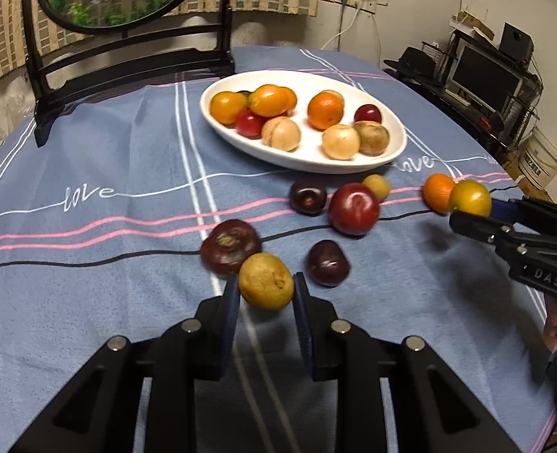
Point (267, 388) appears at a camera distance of 12.3 cm.
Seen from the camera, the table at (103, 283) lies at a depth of 14.2 cm.
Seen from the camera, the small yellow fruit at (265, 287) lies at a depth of 10.7 cm.
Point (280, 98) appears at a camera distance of 22.1 cm.
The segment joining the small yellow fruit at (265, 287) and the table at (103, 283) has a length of 12.5 cm.
